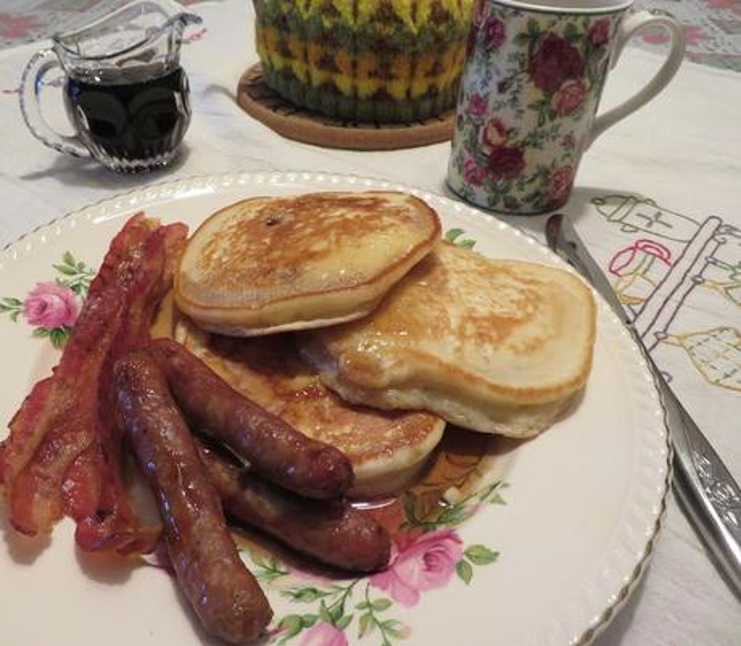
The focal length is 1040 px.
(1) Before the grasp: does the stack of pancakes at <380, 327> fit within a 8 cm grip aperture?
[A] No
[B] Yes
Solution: A
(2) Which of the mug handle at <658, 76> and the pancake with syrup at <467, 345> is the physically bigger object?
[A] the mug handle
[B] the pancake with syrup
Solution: B
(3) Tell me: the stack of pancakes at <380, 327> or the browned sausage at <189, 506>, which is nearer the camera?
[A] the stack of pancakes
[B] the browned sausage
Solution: B
